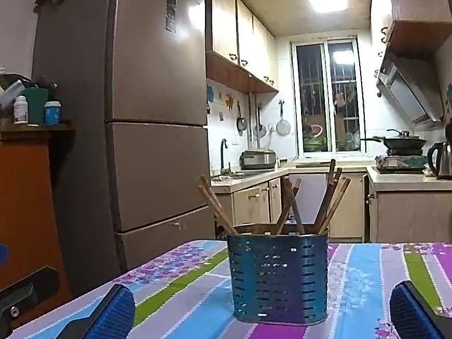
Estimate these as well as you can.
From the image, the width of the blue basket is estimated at 140 mm.
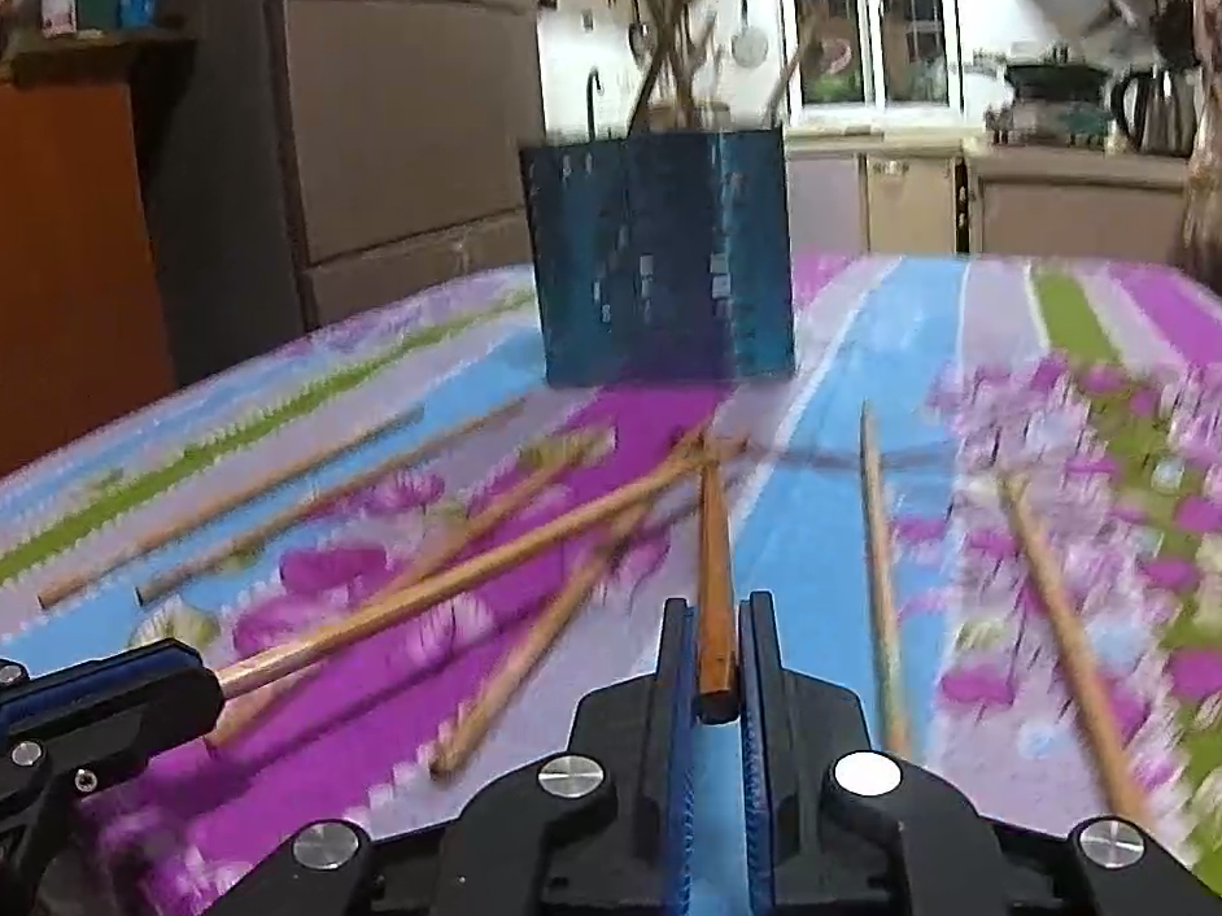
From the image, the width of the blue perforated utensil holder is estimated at 138 mm.
